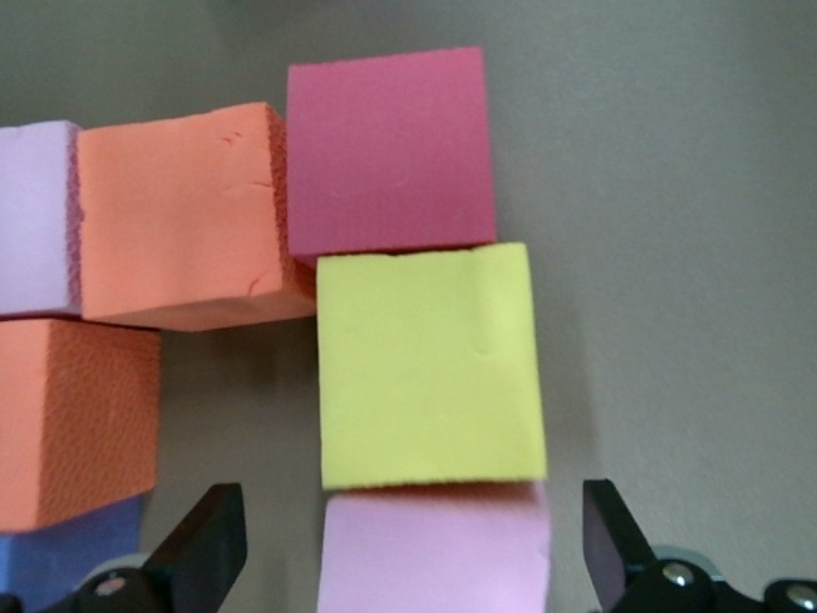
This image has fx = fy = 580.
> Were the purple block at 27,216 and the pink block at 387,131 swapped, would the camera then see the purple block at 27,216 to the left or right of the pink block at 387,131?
Right.
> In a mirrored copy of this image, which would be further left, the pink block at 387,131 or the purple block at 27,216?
The pink block.
